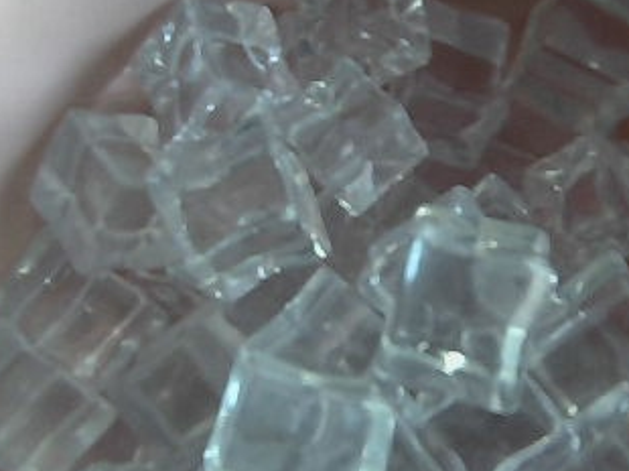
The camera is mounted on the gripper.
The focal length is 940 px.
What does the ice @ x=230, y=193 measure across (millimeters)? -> about 27mm
